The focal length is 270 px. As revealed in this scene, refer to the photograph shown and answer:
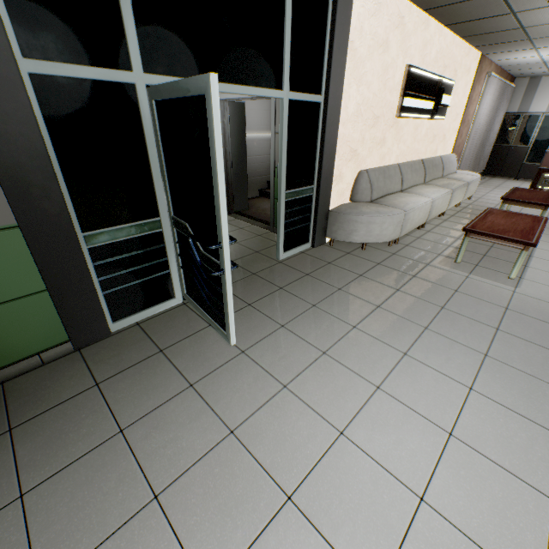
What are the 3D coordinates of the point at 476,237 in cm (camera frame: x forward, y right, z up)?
(373, 274, 51)

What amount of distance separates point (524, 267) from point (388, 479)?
3.99 meters

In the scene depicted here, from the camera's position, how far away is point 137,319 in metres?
2.72

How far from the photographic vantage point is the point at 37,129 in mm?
1731

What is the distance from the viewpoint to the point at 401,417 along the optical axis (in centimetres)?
188

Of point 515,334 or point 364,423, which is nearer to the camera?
point 364,423

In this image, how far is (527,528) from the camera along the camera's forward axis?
1.37 metres

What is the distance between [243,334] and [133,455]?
1.21 m

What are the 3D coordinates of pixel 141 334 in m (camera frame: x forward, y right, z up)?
(2.57, -1.24, -0.56)

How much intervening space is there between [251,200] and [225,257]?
17.5ft

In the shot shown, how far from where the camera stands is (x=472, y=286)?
11.3 feet

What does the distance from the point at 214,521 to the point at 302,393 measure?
35.5 inches

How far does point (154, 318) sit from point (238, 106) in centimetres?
438

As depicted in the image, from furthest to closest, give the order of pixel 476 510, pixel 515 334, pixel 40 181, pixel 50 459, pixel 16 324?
pixel 515 334 > pixel 16 324 > pixel 40 181 > pixel 50 459 > pixel 476 510

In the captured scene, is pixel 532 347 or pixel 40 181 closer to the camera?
pixel 40 181

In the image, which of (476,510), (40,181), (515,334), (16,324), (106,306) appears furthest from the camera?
(515,334)

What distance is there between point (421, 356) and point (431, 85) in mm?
5481

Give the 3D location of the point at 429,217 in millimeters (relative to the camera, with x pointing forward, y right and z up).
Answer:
(5227, 2948, 1086)

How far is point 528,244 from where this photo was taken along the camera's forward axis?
333cm

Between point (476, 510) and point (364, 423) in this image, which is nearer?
point (476, 510)

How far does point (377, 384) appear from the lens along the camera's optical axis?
211 cm

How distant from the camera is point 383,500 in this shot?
1.46 metres

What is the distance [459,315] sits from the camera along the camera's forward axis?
2.90 meters
